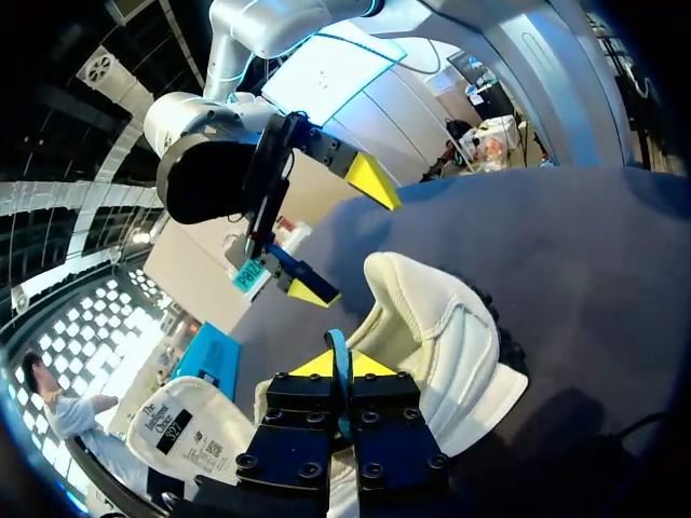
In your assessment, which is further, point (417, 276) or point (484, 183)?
point (484, 183)

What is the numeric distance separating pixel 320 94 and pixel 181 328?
4200mm

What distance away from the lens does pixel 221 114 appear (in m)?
0.173

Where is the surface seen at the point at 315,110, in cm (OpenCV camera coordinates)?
(-22.6, -123.3, 152.3)

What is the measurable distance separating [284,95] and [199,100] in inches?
70.02

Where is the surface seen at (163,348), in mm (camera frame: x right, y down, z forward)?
(-4465, 2073, 4059)

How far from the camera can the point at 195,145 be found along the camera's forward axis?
0.357 feet

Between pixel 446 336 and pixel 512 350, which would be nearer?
pixel 446 336

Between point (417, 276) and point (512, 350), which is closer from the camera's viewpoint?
point (417, 276)

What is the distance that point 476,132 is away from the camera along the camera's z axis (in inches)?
65.84

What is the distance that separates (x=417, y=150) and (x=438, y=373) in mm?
2601

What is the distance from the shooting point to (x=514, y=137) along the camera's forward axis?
138.1 cm

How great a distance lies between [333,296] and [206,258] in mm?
2463

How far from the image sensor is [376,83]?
6.030 feet

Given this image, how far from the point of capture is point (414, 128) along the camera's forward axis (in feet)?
6.911

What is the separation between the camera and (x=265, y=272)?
5.514 ft

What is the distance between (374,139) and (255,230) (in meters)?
2.256

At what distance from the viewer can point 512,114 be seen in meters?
1.376

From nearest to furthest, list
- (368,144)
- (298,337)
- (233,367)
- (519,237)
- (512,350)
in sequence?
(512,350) < (519,237) < (298,337) < (233,367) < (368,144)

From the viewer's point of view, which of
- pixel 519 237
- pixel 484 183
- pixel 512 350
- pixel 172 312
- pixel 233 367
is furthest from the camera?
pixel 172 312

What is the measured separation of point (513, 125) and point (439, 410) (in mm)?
2367

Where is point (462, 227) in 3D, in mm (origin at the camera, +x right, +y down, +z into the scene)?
(149, -47, 258)

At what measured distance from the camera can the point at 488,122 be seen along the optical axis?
158.3 cm
